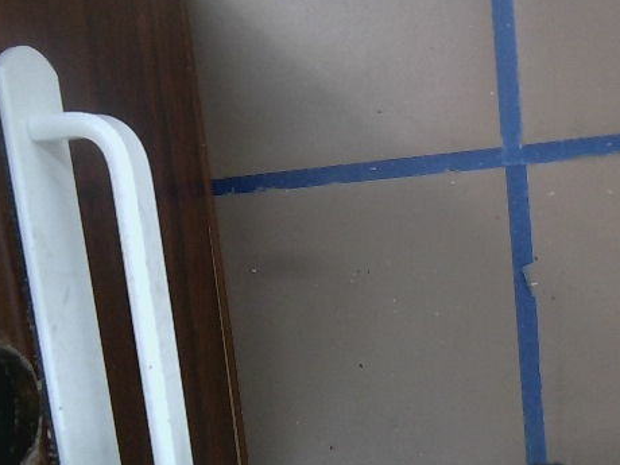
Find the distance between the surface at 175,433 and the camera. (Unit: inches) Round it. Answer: 7 inches
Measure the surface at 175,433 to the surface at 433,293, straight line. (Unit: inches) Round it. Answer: 7 inches
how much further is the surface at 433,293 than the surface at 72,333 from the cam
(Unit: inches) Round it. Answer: 5 inches
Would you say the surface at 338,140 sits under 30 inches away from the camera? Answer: yes
